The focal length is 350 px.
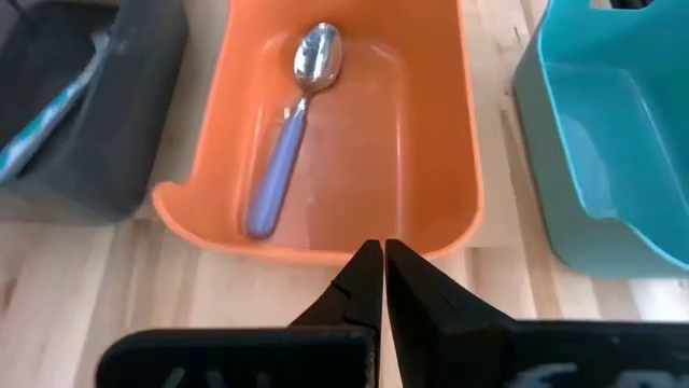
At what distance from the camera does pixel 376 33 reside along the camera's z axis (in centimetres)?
27.3

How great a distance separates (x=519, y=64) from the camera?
0.901 ft

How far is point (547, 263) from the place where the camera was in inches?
9.30

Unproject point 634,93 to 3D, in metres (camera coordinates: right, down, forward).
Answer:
(0.240, -0.086, 0.294)

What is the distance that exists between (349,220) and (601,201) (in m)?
0.187

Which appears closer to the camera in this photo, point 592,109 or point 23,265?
point 23,265

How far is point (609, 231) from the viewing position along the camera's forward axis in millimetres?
181

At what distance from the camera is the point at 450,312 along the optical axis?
2.47 inches

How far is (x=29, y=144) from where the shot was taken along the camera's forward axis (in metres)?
0.217

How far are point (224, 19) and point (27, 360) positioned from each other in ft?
0.856

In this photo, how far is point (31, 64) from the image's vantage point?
9.78 inches

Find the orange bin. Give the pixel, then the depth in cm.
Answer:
[324, 231], 22.3 cm

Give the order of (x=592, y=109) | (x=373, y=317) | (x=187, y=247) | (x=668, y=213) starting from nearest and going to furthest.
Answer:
1. (x=373, y=317)
2. (x=187, y=247)
3. (x=668, y=213)
4. (x=592, y=109)

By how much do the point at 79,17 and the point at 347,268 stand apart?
1.048ft

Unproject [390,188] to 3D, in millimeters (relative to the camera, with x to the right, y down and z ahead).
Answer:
(27, -5, 240)

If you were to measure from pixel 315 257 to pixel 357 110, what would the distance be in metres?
0.150

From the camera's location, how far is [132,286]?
0.203 meters

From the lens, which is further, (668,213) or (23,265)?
(668,213)
